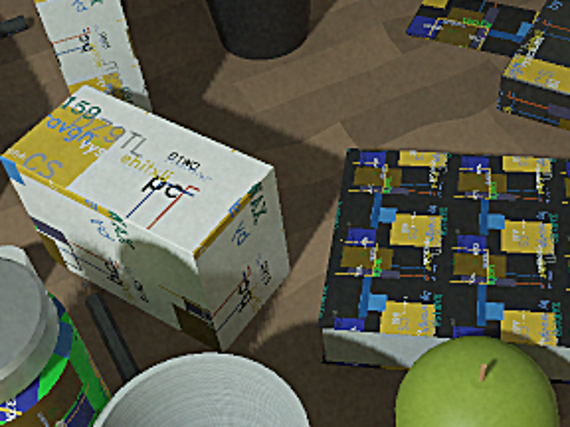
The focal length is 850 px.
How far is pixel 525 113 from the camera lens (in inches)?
21.00

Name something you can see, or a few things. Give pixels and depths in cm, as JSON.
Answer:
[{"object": "card", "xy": [472, 22], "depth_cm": 60.4}]

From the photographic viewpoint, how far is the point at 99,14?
46.0cm

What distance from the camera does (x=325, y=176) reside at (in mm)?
520

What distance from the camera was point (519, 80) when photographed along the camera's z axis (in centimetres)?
51.8
